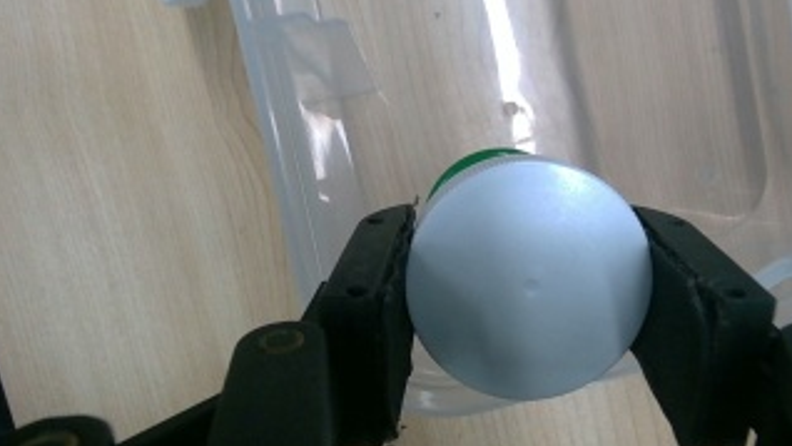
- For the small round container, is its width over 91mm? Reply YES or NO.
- NO
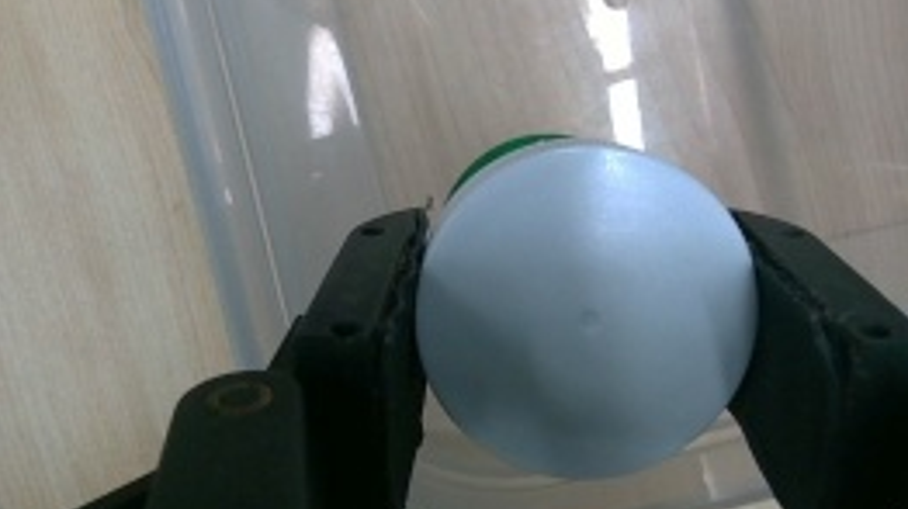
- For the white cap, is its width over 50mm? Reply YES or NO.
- NO
